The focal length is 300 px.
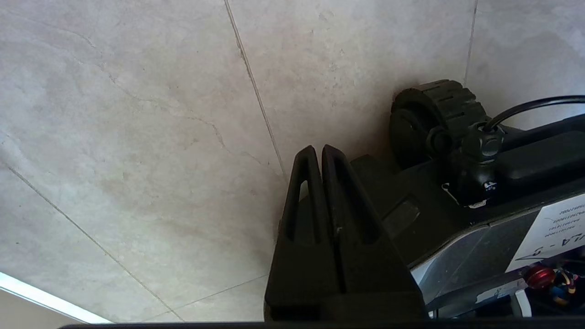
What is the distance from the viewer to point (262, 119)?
1.336ft

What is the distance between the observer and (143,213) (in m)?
0.446

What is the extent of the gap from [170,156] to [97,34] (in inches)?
6.33

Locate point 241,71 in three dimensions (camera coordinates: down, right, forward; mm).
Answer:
(-118, -63, 368)

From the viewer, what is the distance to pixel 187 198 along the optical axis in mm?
452

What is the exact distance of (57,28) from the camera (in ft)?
0.961

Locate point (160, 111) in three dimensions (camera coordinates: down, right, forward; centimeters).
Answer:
(-6.9, -16.5, 37.1)

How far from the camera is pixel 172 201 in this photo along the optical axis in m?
0.448

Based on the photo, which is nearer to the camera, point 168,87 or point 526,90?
point 168,87

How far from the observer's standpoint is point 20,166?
352mm

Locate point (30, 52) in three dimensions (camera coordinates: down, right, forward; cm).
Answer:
(-11.1, -25.6, 29.2)

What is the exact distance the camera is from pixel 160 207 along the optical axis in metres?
0.449

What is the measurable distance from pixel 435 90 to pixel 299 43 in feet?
0.564

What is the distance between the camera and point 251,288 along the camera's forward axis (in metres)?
0.589

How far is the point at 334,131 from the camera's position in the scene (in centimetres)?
43.9

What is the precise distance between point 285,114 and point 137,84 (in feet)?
0.603

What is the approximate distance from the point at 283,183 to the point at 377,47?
0.234 metres

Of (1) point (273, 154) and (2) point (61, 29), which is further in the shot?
(1) point (273, 154)

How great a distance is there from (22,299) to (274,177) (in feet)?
1.454

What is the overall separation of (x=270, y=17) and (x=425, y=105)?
20.8cm
